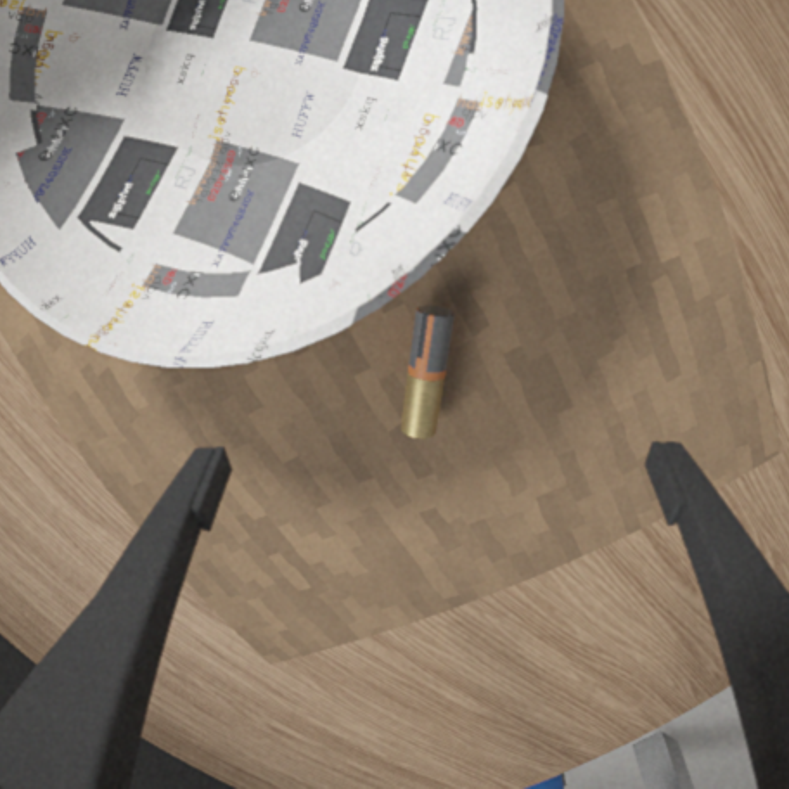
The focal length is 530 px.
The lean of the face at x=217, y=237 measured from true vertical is 51°.
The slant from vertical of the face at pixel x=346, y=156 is 55°.
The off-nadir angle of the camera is 24°.
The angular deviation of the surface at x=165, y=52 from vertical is 90°.
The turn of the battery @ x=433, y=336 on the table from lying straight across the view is 84°.
